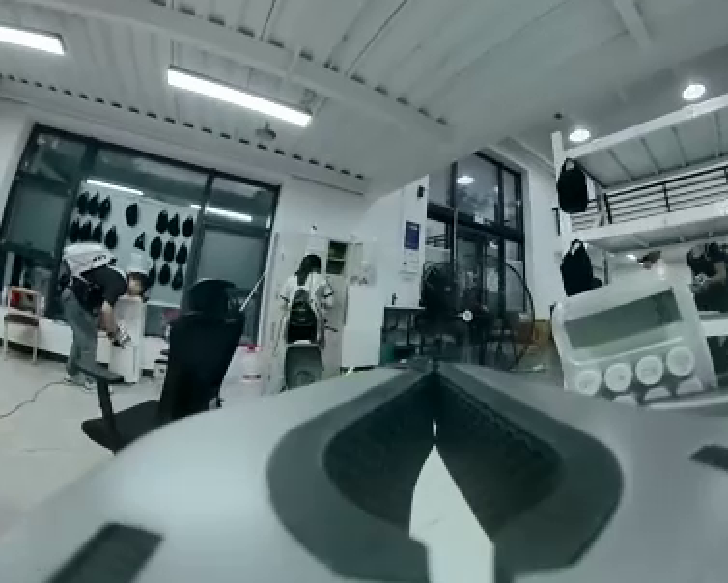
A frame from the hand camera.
### How far is pixel <669, 174> from where the picture was taken, in m? Answer in JSON.
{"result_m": 0.99}

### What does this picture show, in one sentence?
It shows a bright workshop-like room seen past dark gripper fingers, with people in the background and a pale device with a screen and round buttons on the right.

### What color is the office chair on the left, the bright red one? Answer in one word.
Black

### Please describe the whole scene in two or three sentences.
The view is a wide, tilted look across a white room with strip lights on the ceiling and large dark-framed windows. Two people stand in the background on the left, near a black office chair and a display of dark items hanging in rows. Dark gripper fingers fill the lower middle, and a device with a screen and round buttons is on the right, in front of white metal racks.

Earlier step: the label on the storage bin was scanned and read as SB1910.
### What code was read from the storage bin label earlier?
The storage bin label was read as SB1910.

